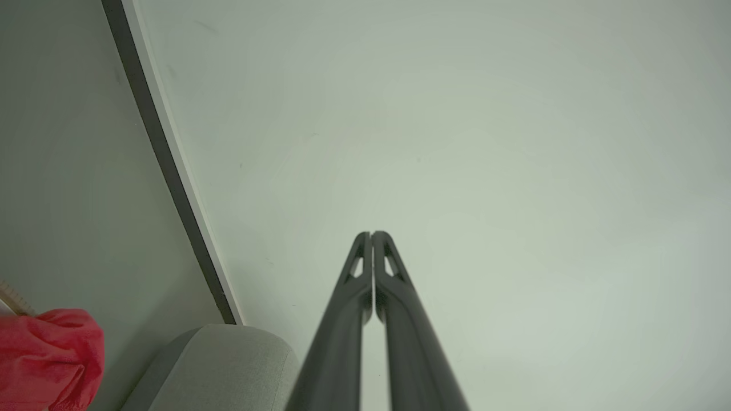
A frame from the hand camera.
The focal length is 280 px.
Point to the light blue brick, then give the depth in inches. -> no light blue brick in this image
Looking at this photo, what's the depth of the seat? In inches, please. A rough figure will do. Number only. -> 23
